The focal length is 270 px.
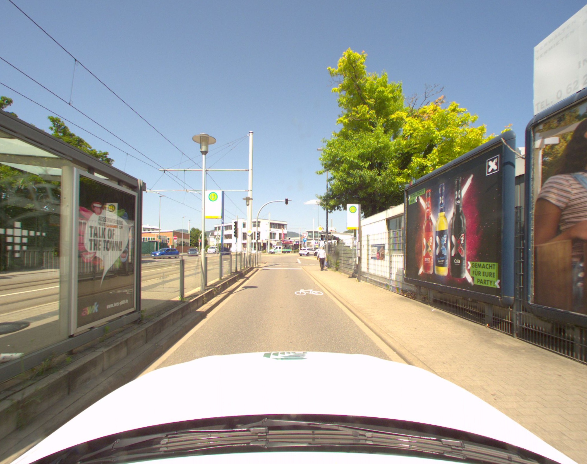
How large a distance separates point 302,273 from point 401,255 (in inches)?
357

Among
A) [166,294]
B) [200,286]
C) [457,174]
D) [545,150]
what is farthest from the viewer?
[200,286]

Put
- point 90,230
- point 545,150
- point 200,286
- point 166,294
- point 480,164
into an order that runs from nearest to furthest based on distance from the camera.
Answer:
1. point 90,230
2. point 545,150
3. point 480,164
4. point 166,294
5. point 200,286

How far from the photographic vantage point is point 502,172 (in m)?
4.65

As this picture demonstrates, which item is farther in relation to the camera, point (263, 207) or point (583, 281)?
point (263, 207)

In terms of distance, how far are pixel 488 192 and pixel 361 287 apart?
5779mm

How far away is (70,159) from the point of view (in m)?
2.94

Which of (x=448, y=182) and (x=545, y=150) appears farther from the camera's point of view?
(x=448, y=182)

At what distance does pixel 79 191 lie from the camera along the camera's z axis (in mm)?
3013

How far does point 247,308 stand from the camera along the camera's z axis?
22.8 ft

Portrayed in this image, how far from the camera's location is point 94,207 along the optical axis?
3278 millimetres

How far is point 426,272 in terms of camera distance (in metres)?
6.95

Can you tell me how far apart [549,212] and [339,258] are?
46.3ft

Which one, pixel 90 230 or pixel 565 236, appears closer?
pixel 90 230

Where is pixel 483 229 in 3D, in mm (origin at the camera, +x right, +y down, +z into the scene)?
(3405, -18, 5052)

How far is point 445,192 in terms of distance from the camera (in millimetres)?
6282

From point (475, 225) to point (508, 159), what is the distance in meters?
1.29

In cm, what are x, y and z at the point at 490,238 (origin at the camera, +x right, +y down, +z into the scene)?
(344, 12, 491)

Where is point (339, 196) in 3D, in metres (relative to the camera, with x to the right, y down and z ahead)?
(3.14, -2.37, 19.00)

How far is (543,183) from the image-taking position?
399cm

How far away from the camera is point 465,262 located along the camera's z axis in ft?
18.1

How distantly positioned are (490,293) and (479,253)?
77 cm

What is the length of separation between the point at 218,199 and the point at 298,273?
7917 mm
